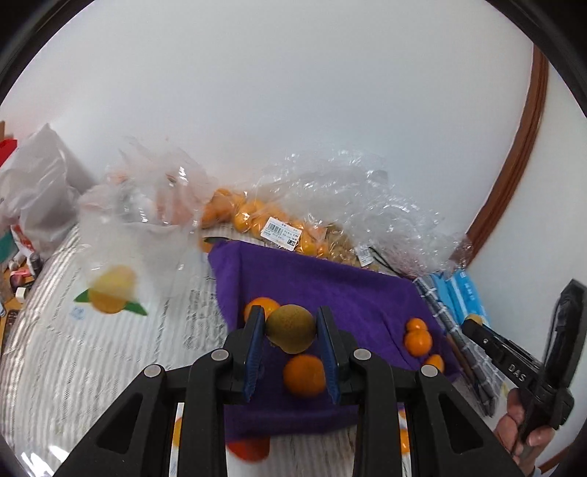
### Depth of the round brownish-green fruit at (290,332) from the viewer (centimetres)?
11.5cm.

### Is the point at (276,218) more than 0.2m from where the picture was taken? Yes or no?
Yes.

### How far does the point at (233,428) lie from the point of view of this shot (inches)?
4.8in.

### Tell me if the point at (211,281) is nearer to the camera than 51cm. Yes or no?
Yes.

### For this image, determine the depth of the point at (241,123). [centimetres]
33.4cm.

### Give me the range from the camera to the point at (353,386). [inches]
2.6in.

